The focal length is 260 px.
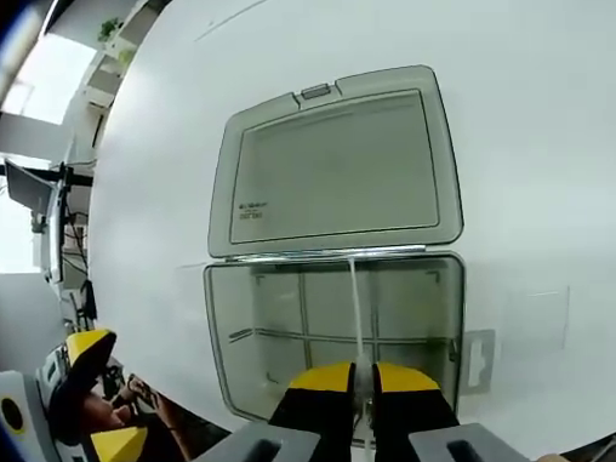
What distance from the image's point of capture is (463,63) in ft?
0.46

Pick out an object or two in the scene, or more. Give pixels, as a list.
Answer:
- clear grey box (298, 318)
- white table (577, 136)
- thin clear divider (355, 306)

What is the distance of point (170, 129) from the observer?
0.994 feet

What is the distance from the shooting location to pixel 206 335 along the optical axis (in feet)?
0.77

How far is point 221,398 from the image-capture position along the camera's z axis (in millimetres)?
224

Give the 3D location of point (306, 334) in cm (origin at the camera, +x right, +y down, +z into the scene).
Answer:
(-0.3, 7.7, 18.1)

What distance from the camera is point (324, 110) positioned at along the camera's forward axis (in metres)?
0.17

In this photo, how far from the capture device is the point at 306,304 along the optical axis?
0.600 feet

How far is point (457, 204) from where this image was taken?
0.11 meters

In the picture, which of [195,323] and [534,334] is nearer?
[534,334]

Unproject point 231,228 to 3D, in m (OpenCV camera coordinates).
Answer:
(-0.058, -0.002, 0.184)

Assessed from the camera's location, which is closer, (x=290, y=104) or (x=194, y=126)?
(x=290, y=104)

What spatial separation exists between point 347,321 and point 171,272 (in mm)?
213

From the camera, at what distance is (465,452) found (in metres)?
0.04

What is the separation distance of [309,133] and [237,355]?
0.18m

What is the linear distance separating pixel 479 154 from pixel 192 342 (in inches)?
12.53

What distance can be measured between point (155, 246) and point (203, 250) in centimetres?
10.5
